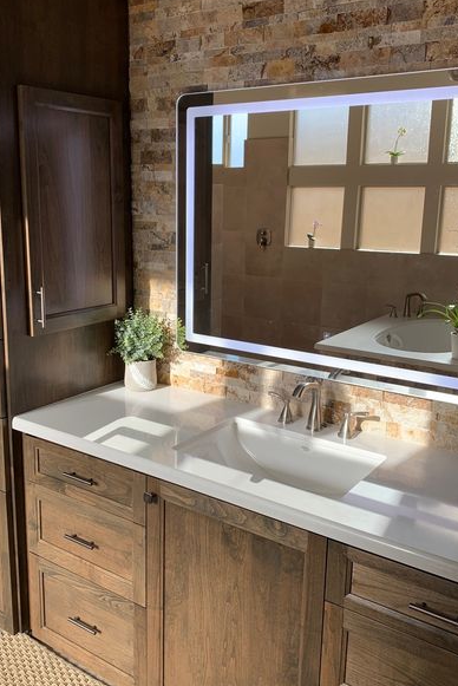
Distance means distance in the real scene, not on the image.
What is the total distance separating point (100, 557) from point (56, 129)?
1378 millimetres

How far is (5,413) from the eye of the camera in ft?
7.06

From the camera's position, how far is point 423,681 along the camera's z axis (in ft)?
4.71

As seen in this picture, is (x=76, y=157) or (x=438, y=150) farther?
(x=76, y=157)

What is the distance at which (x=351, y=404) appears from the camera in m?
2.07

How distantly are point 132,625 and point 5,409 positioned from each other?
2.61 feet

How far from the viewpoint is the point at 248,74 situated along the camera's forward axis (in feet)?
6.88

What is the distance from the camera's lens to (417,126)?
1.77m

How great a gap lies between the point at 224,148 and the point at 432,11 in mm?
748

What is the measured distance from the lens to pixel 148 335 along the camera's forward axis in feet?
8.00

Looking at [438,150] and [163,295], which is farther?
[163,295]

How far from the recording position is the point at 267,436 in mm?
2081

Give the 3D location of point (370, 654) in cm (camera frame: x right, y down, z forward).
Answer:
(32, 72, 150)

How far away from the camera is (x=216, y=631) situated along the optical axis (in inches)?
70.5

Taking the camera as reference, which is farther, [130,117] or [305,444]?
[130,117]

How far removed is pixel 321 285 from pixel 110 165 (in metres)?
0.92

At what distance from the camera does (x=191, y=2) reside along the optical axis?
2.19 metres

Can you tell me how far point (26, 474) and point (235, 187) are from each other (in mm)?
1194

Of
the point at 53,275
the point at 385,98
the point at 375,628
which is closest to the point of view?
the point at 375,628

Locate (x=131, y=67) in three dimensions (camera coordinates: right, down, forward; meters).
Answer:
(-0.36, -1.02, 2.38)

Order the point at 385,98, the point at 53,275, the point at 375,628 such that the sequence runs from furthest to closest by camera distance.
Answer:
the point at 53,275 → the point at 385,98 → the point at 375,628

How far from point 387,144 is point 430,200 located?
0.69 feet

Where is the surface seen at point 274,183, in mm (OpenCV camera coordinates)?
(145, -507, 2056)
